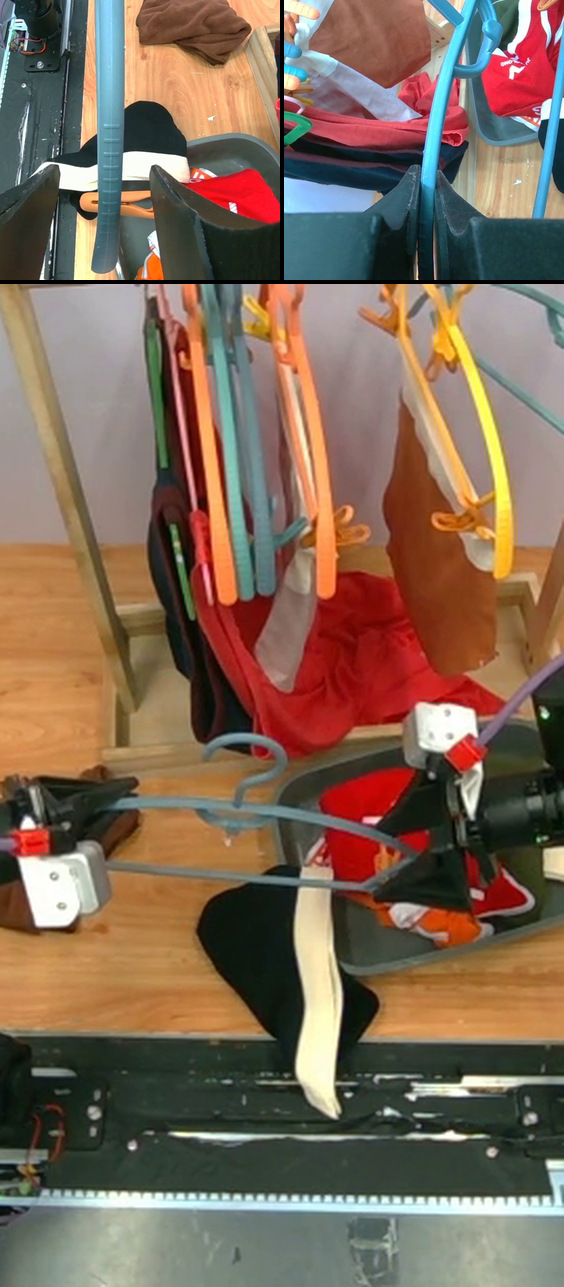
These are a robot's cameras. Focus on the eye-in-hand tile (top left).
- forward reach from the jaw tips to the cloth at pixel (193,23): 37 cm
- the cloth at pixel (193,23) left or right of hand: right
